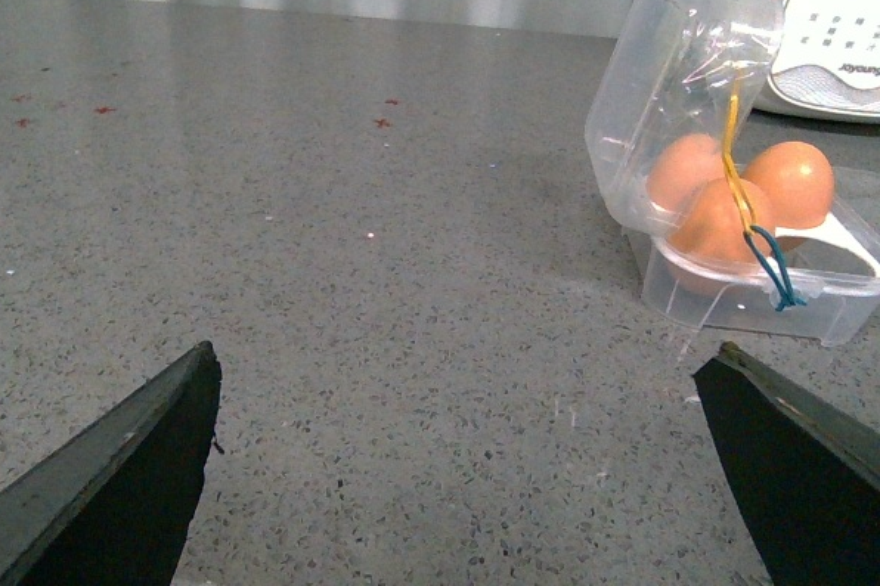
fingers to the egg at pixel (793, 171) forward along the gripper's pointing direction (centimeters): 18.2
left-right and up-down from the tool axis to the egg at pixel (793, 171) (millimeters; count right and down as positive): +177, +42
